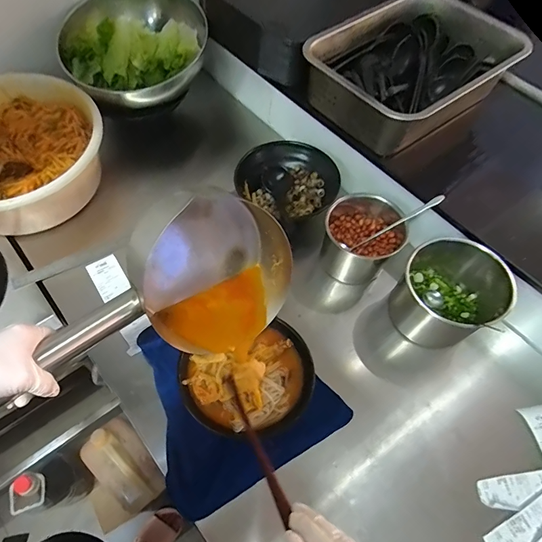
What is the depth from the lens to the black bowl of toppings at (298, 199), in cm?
73.2
